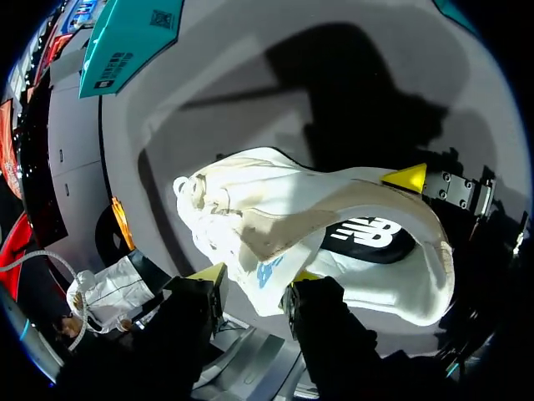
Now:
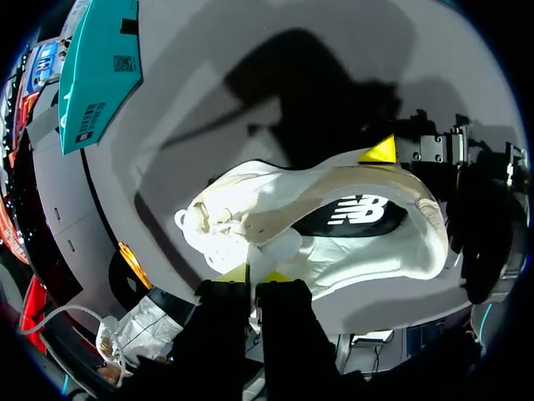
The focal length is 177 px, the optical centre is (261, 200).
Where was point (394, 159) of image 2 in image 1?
[420, 190]
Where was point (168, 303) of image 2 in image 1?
[146, 269]
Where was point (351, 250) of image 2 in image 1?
[347, 270]
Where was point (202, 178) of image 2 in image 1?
[212, 151]
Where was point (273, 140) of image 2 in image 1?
[299, 132]
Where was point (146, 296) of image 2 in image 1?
[126, 257]
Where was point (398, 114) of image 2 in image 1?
[431, 146]
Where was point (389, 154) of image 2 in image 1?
[416, 183]
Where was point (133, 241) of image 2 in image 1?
[127, 198]
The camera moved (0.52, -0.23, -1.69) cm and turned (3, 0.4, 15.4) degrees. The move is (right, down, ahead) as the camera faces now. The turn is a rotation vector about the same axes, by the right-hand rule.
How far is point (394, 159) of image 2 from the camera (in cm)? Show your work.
Same point in image 1: (420, 190)
Lens distortion: too large to triangulate
Depth ≈ 10.0 cm
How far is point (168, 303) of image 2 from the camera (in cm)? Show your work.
Same point in image 1: (146, 269)
Lens distortion: too large to triangulate
Depth ≈ 95.7 cm
